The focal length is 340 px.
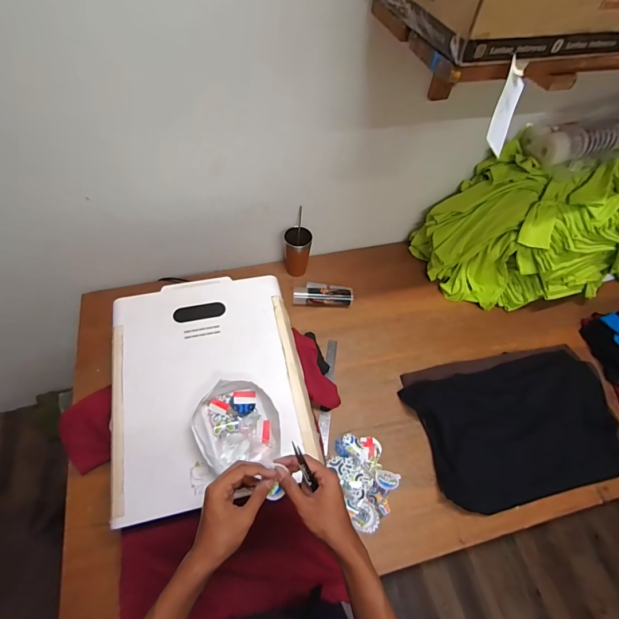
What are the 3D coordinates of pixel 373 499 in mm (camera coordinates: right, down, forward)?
(151, 454, 774)

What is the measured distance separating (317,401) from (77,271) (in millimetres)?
1354

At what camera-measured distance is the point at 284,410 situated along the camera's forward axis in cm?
70.2

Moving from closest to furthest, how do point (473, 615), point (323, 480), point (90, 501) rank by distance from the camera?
point (323, 480) < point (90, 501) < point (473, 615)

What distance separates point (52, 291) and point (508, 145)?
180.8 centimetres

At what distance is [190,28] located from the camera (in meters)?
0.709

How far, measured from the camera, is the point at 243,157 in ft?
3.098

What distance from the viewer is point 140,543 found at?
0.625m

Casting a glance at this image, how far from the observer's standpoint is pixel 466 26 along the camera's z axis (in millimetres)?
462

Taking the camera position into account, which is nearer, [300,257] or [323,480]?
[323,480]

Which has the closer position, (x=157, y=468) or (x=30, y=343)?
(x=157, y=468)

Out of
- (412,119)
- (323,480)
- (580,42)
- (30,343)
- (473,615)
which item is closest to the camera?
(323,480)

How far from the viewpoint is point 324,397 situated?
35.11 inches

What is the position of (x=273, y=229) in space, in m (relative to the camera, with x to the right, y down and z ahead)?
(-0.114, -0.245, 1.085)

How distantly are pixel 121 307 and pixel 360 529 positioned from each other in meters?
0.768

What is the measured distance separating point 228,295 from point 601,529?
2049 mm

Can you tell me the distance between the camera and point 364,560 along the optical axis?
42.3 cm

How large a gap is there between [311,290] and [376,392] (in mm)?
362

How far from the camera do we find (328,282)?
113.9cm

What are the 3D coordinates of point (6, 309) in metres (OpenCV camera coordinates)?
(-1.232, 0.005, 1.336)

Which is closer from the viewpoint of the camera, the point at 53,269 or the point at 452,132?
the point at 452,132

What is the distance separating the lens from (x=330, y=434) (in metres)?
0.854

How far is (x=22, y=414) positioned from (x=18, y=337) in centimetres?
44.3
